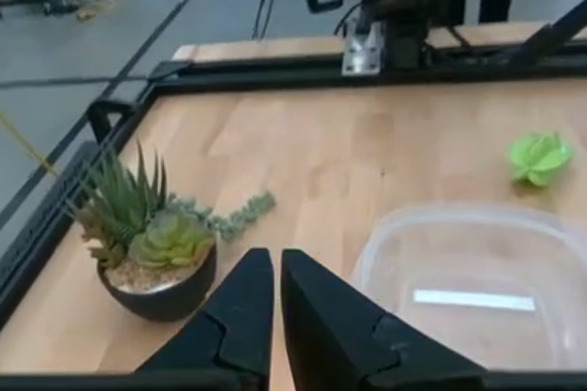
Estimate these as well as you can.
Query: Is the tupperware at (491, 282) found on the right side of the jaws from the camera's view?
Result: yep
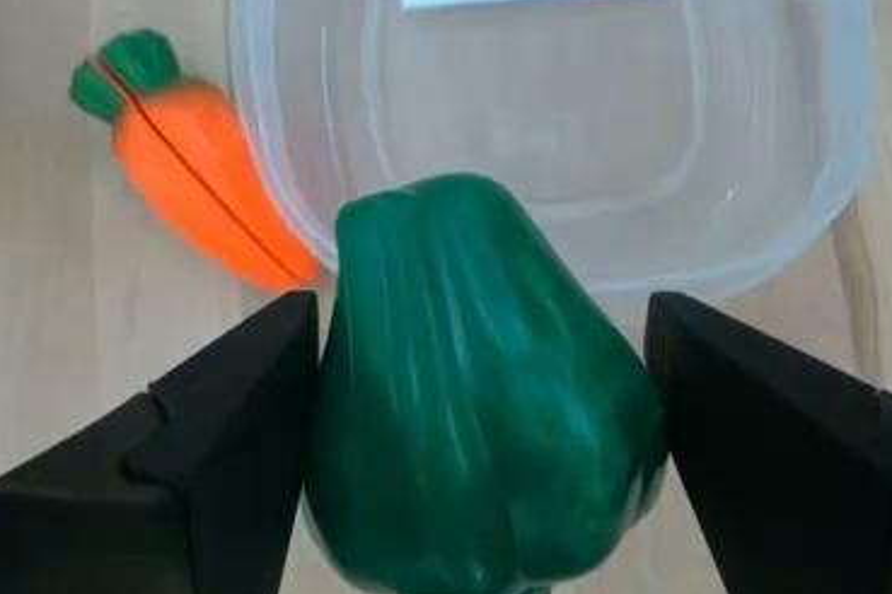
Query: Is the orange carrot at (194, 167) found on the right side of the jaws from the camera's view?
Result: nope
